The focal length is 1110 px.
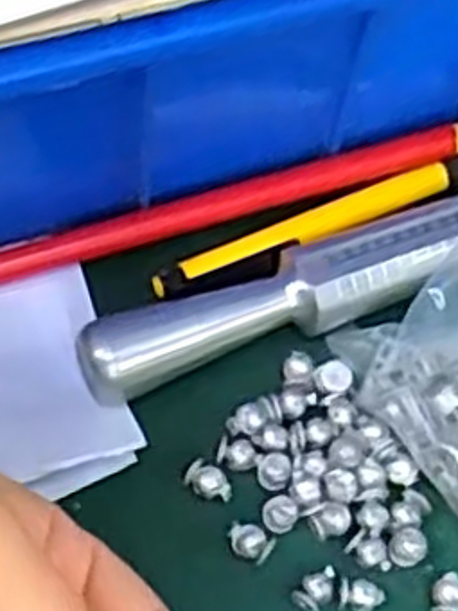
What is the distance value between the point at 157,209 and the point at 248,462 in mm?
76

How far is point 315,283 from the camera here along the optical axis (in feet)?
0.97

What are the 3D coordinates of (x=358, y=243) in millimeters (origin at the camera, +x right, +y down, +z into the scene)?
(34, -16, 300)

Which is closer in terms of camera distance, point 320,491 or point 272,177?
point 320,491

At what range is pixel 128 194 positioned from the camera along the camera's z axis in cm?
30.9

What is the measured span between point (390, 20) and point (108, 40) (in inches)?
2.91

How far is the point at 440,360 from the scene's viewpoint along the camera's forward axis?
11.83 inches

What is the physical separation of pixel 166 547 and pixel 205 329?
5.7 centimetres

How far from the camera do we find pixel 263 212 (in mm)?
316

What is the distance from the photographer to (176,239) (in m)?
0.31

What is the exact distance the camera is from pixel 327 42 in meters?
0.28

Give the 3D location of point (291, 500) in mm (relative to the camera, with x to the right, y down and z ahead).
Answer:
(16, 49, 279)

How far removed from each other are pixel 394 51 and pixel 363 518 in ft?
0.38

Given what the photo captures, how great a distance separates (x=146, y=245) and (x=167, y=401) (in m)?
0.05

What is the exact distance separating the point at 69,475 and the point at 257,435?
0.05m

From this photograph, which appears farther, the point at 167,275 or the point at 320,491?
the point at 167,275

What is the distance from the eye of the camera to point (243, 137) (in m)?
0.31

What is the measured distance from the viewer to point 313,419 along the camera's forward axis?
29.1cm

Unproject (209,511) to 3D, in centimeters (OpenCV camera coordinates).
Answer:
(-0.5, 5.3, 28.2)

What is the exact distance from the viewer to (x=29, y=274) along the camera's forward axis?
0.31 metres
